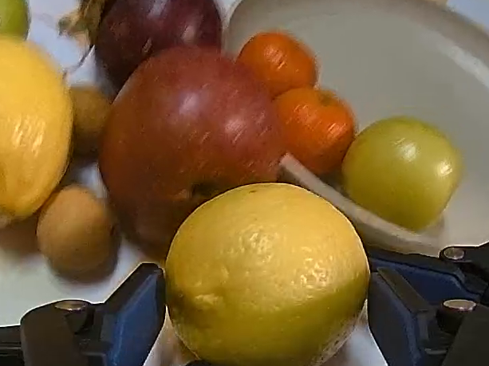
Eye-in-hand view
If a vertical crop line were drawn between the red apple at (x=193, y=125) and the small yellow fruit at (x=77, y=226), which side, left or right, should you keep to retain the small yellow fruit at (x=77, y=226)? left
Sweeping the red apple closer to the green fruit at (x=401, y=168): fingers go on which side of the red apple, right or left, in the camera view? left
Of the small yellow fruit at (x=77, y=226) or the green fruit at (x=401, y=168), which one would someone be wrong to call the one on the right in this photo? the small yellow fruit
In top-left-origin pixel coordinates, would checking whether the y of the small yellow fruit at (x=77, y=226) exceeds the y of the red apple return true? yes
